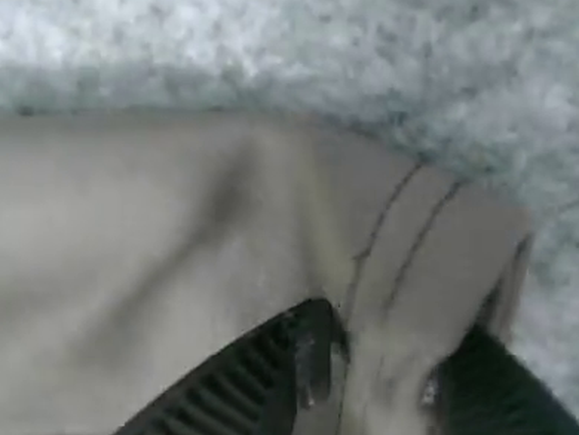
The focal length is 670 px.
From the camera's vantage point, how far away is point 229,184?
111mm

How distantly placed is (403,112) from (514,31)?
0.020 m

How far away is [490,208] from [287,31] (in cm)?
4.2

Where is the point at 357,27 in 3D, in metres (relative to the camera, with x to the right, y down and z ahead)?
(0.010, -0.028, 0.097)

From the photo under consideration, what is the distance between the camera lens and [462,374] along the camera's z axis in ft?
0.345

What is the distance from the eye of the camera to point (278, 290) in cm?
12.4

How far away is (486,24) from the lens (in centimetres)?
9.4

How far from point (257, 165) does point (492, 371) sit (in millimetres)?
50

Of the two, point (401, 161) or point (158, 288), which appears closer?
point (401, 161)

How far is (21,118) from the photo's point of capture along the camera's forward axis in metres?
0.112

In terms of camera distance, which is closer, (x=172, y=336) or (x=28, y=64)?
(x=28, y=64)

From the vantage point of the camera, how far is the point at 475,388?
4.00 inches

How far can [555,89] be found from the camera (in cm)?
9.7

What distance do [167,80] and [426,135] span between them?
0.041 metres

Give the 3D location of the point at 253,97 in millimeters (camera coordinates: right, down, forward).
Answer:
(-6, -19, 106)

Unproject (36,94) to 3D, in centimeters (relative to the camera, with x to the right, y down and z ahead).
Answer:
(-4.0, -2.0, 11.2)

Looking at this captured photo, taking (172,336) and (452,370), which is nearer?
(452,370)

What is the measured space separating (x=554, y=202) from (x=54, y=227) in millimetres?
83

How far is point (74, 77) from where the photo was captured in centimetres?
11.0

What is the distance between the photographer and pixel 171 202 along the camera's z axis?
113mm

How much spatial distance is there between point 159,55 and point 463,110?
0.047m
